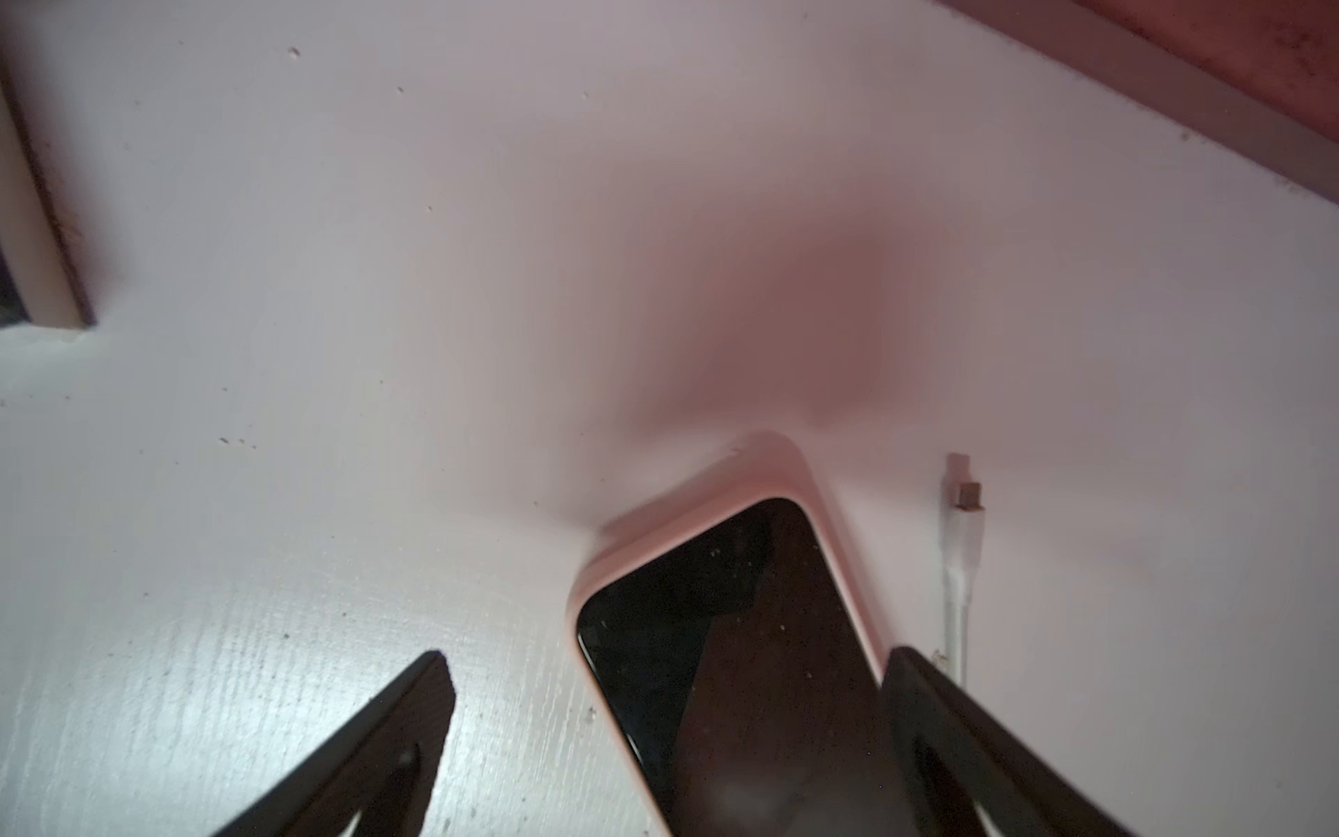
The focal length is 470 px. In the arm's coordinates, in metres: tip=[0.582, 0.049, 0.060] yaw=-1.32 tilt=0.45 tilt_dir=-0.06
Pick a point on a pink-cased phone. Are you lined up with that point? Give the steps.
Pink-cased phone: at (731, 639)
Going straight down, the gripper lands at: (644, 601)
Offset right in the image ≈ 0.026 m
Offset up in the image ≈ -0.013 m
Image right, in the arm's axes = (cos(yaw), sin(yaw)) = (cos(-1.32), sin(-1.32)) = (0.248, -0.969)
Image up, in the arm's axes = (-sin(yaw), cos(yaw)) = (0.969, 0.248)
Move = offset right * image right + offset up * image up = 0.026 * (0.248, -0.969) + (-0.013) * (0.969, 0.248) = (-0.006, -0.028) m
Goal = tip + move = (0.582, 0.049) + (-0.006, -0.028) = (0.576, 0.021) m
Length of the move = sqrt((-0.006)^2 + (-0.028)^2) = 0.029 m
Lined up (within 0.02 m)? 0.029 >= 0.02, so no
